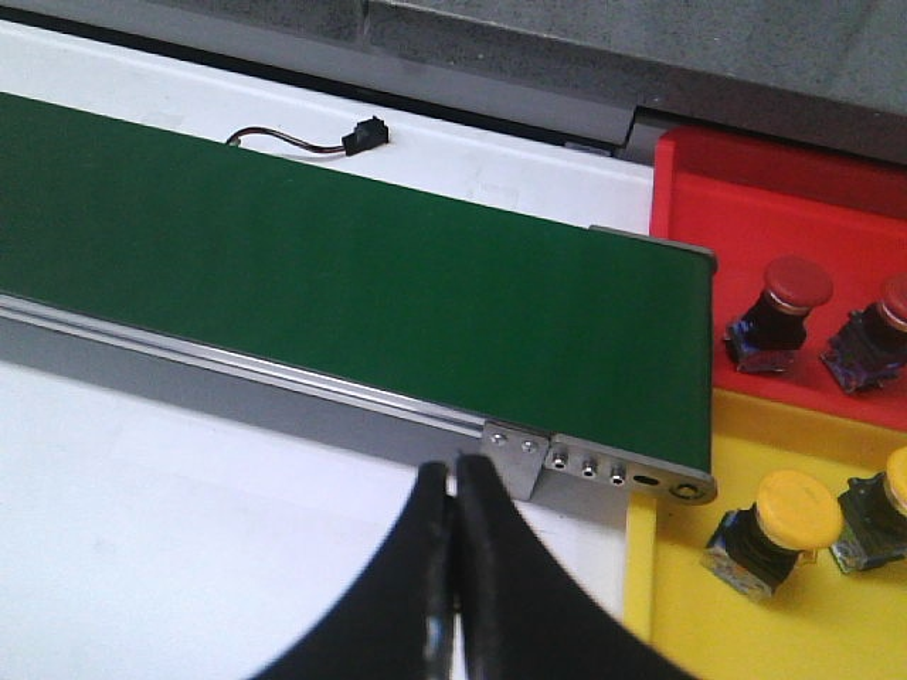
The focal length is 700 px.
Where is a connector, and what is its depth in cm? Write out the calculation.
Location: (370, 133)
Edge pixels: (343, 144), (385, 127)
Size in the image = sqrt((385 - 343)**2 + (144 - 127)**2) = 45 px
Real size ~ 3.7 cm
Distance = focal length * real size / size in the image = 700 * 3.7 / 45 = 57.6 cm
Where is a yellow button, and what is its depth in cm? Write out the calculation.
Location: (798, 513)
Edge pixels: (757, 510), (839, 510)
Size in the image = 839 - 757 = 82 px
Real size ~ 3.7 cm
Distance = focal length * real size / size in the image = 700 * 3.7 / 82 = 31.6 cm
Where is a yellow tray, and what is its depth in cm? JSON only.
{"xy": [829, 624], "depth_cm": 35.9}
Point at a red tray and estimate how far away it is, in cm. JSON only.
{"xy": [747, 199], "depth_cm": 56.2}
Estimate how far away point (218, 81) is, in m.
0.612
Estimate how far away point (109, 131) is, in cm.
44.7
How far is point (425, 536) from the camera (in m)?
0.087
